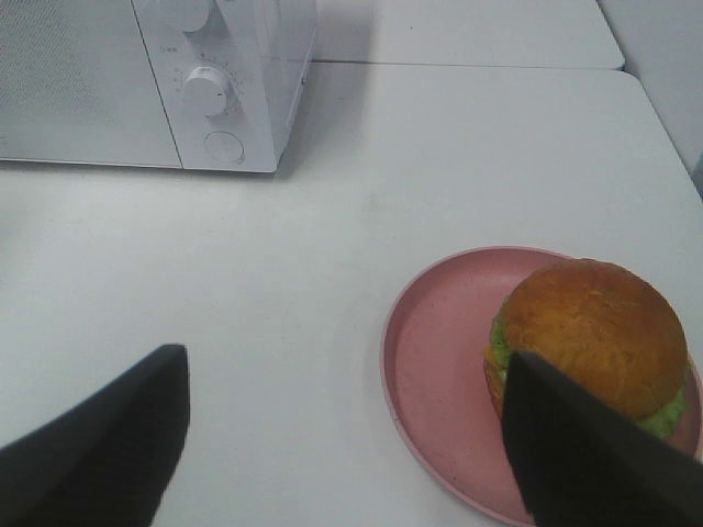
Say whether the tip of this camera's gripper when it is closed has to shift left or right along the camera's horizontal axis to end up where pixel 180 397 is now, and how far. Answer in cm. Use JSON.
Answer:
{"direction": "left", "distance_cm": 3.8}

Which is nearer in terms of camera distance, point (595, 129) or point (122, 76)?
point (122, 76)

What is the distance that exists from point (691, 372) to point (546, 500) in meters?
0.300

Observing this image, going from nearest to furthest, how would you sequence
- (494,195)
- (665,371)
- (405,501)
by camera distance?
1. (665,371)
2. (405,501)
3. (494,195)

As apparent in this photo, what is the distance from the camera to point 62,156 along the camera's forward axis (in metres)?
0.517

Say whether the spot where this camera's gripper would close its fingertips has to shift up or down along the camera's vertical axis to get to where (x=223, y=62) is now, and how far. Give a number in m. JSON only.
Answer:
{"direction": "up", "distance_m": 0.184}

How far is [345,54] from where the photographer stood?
0.693 meters

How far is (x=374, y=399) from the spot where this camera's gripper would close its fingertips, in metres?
0.263

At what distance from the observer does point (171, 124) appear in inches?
19.13

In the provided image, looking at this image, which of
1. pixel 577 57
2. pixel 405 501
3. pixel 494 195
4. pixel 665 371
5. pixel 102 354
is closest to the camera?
pixel 665 371

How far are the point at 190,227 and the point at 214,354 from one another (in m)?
0.142

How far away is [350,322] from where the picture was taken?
415 mm

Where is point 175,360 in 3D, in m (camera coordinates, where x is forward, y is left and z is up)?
(0.114, 0.036, -0.024)

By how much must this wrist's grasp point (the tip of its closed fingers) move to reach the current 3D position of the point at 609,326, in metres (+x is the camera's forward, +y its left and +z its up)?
(0.158, -0.122, -0.002)

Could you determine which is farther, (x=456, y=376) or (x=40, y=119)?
(x=40, y=119)

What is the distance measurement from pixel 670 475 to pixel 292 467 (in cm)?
30.1

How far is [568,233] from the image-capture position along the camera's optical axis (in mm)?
465

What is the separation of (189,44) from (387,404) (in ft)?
1.008

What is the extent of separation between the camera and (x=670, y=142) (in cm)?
54.6

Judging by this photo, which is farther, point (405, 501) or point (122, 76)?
point (122, 76)

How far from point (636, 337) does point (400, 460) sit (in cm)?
15.7

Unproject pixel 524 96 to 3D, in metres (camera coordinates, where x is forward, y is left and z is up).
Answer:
(0.609, -0.190, 0.163)

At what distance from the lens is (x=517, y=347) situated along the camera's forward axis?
1.006 feet

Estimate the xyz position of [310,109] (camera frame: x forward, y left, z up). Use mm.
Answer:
(616, 46, 151)

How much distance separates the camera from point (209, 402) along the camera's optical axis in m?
0.376

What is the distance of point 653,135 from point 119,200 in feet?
1.729

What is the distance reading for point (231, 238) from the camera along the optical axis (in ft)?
1.589
